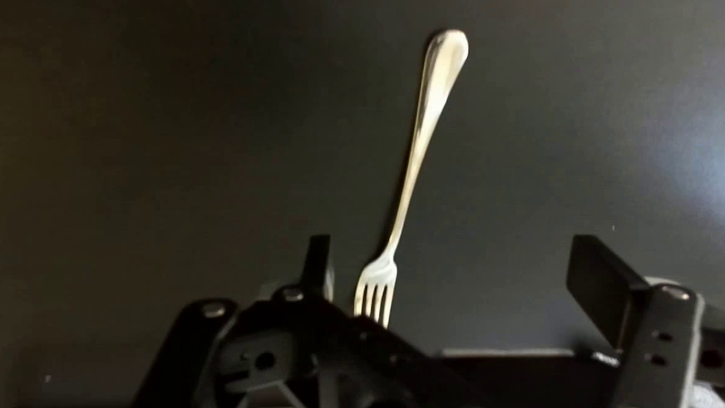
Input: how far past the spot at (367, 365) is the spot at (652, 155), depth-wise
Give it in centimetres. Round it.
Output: about 21cm
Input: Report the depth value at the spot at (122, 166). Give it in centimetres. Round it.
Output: about 21cm
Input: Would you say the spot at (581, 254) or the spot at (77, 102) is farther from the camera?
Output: the spot at (77, 102)
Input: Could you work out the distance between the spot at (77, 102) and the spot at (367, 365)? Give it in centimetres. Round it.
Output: about 18cm
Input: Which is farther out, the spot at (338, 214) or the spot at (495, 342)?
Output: the spot at (495, 342)
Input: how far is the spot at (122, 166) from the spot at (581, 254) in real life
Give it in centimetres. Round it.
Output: about 20cm
